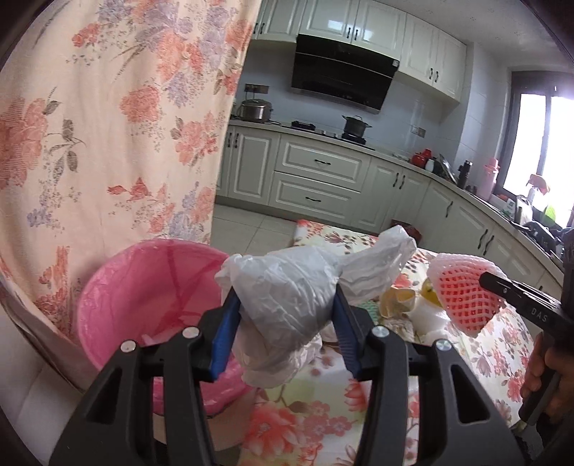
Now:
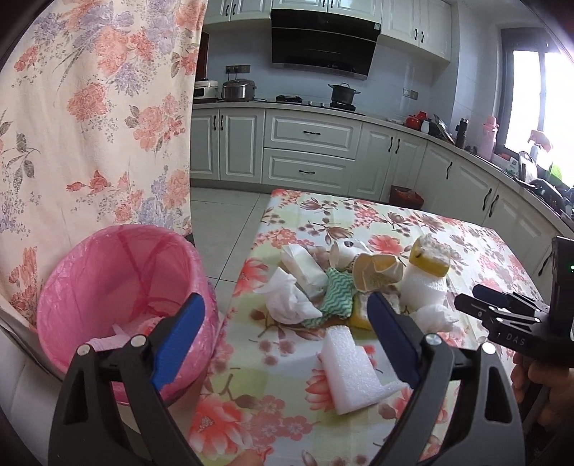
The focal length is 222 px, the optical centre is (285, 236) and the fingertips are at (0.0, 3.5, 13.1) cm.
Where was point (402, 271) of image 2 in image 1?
[414, 302]
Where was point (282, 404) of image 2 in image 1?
[327, 407]
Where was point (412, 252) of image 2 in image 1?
[424, 287]
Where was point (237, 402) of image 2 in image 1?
[290, 408]
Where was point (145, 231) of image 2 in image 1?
[197, 249]
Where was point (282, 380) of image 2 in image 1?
[326, 388]
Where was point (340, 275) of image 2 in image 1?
[369, 303]
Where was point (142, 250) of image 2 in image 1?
[189, 267]
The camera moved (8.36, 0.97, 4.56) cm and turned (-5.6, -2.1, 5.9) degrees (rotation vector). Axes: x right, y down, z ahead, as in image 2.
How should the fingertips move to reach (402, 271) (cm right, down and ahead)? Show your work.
In image 1: (414, 302)
Lens distortion: too large to triangulate
Depth ≈ 29.8 cm
Right of the camera ≈ 17.6 cm
Down from the camera ≈ 5.4 cm
From the fingertips = (right, down, depth) − fingertips = (17.6, 5.4, 29.8) − (0.0, 3.5, 13.1) = (17.6, 1.9, 16.7) cm
Between the fingers? no
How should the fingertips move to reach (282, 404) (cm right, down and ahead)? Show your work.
In image 1: (327, 407)
Lens distortion: too large to triangulate
Depth ≈ 18.0 cm
Right of the camera ≈ -0.4 cm
Down from the camera ≈ 17.3 cm
From the fingertips = (right, down, depth) − fingertips = (-0.4, 17.3, 18.0) − (0.0, 3.5, 13.1) = (-0.4, 13.8, 4.9) cm
Between the fingers? no
